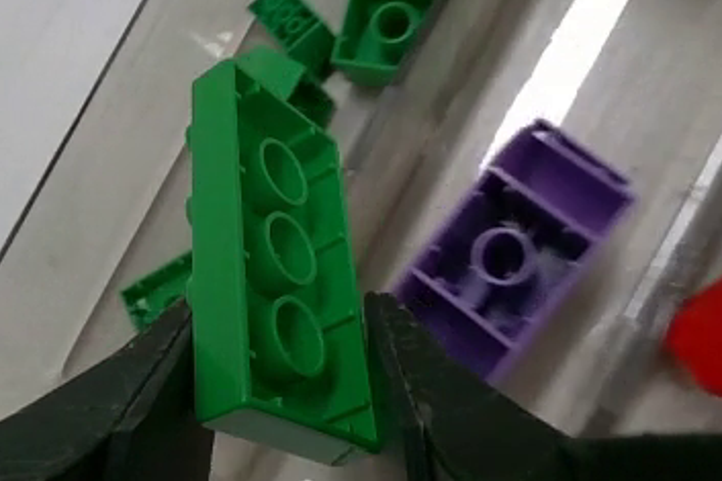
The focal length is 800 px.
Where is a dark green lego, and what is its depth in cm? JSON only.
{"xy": [389, 3], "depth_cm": 25.5}
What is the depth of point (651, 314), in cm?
23.2
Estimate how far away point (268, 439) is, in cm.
12.0
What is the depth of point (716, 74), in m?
0.24
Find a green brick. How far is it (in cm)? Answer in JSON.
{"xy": [271, 291], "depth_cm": 12.5}
